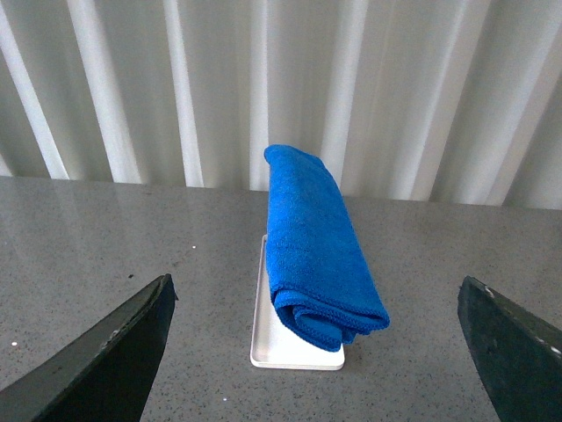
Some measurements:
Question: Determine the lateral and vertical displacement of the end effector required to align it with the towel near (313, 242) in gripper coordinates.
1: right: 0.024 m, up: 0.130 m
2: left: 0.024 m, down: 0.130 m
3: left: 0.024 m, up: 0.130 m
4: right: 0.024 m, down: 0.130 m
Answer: 4

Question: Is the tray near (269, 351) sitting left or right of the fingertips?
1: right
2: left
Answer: 2

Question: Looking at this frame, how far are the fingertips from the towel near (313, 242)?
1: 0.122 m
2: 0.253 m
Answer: 2

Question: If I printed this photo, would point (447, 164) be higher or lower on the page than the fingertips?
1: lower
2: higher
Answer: 2

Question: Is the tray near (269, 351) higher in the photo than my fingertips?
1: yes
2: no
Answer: 2

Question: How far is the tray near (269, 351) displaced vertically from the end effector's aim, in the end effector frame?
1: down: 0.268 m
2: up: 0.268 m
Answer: 1

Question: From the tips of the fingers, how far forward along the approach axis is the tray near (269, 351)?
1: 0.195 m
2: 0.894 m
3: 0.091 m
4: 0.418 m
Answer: 1

